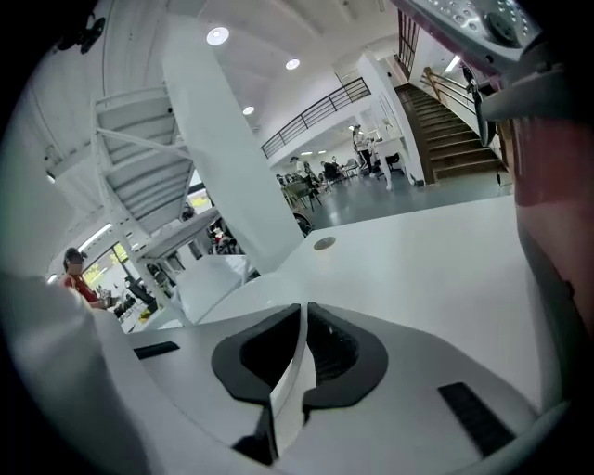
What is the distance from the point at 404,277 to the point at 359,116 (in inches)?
228.14

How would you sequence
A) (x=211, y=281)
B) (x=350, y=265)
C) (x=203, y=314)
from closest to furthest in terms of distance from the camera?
1. (x=350, y=265)
2. (x=203, y=314)
3. (x=211, y=281)

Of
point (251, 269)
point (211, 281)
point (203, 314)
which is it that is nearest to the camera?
point (203, 314)

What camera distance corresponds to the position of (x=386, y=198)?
74.89 inches

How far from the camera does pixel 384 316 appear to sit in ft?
0.442

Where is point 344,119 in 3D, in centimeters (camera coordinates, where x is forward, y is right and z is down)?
(406.1, 145.7, -421.1)

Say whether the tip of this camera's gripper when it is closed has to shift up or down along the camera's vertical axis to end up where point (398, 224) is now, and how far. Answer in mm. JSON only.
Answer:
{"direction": "up", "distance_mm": 78}

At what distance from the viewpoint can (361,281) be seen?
19.8 cm

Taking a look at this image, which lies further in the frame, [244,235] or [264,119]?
[264,119]

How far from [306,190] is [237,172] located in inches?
98.93

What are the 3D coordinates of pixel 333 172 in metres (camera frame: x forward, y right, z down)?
(4.664, 1.045, -2.272)

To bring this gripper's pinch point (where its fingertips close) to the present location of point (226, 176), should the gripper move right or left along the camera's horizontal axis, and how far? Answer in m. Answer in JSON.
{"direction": "left", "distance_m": 0.299}

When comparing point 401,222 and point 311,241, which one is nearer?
point 401,222

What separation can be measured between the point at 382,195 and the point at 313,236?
2.140 meters

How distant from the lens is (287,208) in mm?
695

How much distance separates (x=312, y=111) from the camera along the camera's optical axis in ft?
14.142

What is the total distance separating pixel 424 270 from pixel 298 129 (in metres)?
6.432

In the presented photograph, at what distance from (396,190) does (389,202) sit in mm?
423

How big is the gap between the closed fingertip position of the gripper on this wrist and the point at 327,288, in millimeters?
126

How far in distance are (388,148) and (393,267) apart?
7.633ft

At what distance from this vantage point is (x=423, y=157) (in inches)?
52.24

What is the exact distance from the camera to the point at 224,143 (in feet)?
1.532

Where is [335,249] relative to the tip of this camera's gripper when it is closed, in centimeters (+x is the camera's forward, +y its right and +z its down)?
(20.4, 7.8, -2.3)

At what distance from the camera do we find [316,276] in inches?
10.27

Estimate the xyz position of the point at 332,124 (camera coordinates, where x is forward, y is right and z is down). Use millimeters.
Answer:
(4340, 1056, -4143)

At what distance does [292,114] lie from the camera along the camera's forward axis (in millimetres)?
4576

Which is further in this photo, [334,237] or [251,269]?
[251,269]
